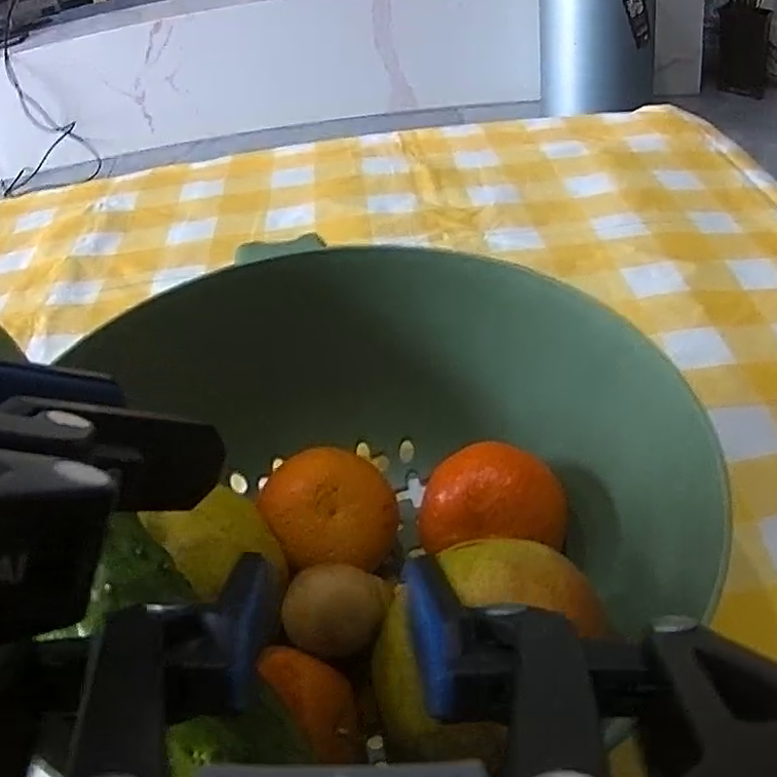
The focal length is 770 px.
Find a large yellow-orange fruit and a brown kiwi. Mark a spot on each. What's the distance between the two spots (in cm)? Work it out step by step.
Large yellow-orange fruit: at (507, 582), depth ≈ 17.5 cm
Brown kiwi: at (335, 608), depth ≈ 19.0 cm
Offset in the image plane ≈ 4.2 cm
Depth offset = 19.0 - 17.5 = 1.5 cm
Straight-line distance = sqrt(offset in the image plane^2 + depth offset^2) = sqrt(4.2^2 + 1.5^2) = 4.5 cm
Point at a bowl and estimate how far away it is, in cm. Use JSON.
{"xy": [661, 418], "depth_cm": 19.6}
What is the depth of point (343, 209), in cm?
45.8
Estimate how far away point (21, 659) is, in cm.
8.3
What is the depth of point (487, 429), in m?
0.267
